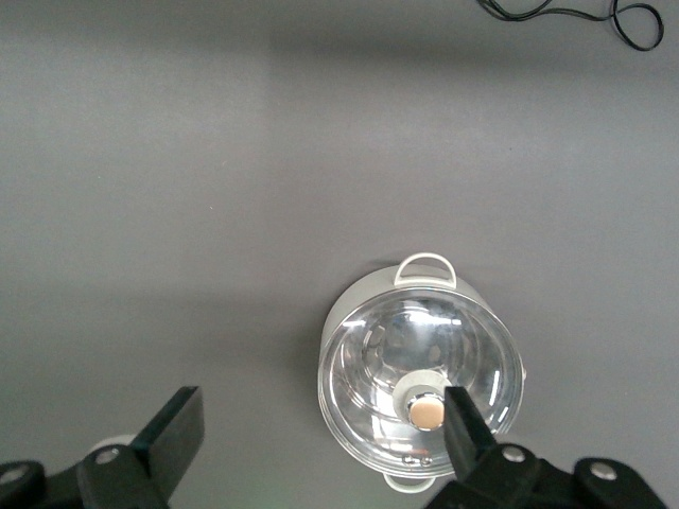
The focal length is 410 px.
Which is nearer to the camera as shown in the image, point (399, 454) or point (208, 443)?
point (399, 454)

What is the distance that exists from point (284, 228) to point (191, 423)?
45.2 cm

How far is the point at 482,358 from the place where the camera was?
529mm

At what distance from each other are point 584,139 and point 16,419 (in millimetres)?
937

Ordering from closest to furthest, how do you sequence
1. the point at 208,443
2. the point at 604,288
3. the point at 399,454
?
1. the point at 399,454
2. the point at 604,288
3. the point at 208,443

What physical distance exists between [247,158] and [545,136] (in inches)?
16.09

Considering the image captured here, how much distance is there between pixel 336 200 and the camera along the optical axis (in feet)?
1.88

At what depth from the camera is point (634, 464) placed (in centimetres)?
63.3

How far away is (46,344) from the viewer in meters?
0.61

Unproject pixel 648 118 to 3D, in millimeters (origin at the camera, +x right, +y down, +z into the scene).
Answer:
(413, -186, 549)

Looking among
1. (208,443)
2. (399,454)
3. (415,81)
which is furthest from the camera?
(208,443)

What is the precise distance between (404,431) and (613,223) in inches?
16.06

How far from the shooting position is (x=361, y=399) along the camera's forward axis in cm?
54.7

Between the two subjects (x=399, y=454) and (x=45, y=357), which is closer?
(x=399, y=454)

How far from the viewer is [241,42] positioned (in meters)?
0.54

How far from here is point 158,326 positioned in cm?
60.8

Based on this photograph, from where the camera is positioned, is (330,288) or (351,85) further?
(330,288)

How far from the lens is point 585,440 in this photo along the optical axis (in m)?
0.63

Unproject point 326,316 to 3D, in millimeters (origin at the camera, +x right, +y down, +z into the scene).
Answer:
(-24, 88, 601)

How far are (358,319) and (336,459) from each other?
0.29 meters

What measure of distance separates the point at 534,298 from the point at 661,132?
0.919 feet

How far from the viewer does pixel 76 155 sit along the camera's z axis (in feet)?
1.86

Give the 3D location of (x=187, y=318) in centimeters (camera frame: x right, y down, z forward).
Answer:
(-22.9, 9.2, 60.5)
